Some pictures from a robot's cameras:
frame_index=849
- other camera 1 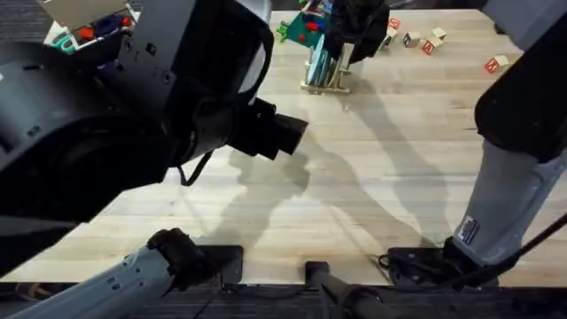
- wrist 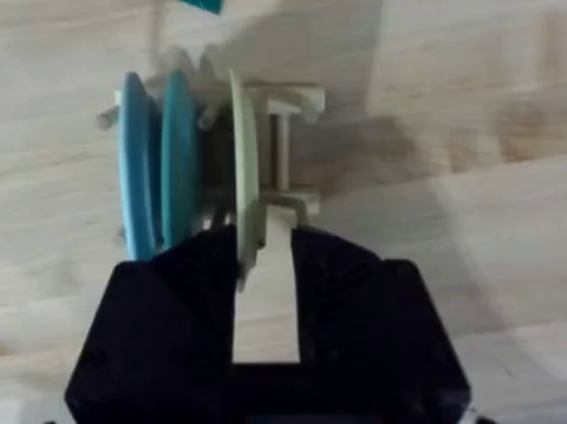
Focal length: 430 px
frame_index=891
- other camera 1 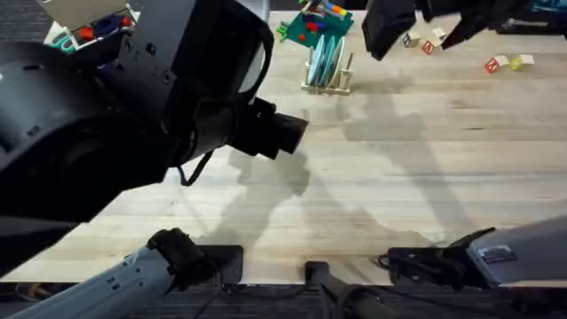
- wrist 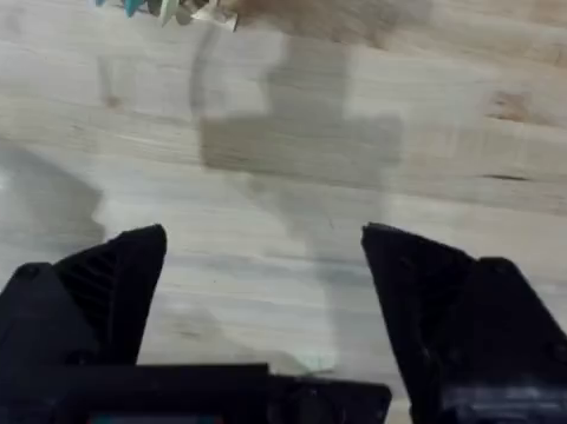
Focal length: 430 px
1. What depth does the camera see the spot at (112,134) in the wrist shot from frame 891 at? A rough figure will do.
0.41 meters.
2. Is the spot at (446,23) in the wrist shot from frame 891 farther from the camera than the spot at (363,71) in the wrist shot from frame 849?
Yes.
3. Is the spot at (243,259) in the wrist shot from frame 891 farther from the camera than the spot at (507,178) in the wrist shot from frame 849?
Yes.
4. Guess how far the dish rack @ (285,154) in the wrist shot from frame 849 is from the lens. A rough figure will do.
0.26 meters.
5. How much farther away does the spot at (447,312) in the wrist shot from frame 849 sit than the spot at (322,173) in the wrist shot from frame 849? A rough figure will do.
0.04 meters.
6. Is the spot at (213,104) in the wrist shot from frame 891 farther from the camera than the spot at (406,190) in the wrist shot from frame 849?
Yes.
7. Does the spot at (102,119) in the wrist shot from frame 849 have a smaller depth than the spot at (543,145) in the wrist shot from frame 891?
Yes.
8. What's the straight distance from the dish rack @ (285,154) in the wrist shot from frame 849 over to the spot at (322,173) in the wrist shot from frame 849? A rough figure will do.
0.04 meters.
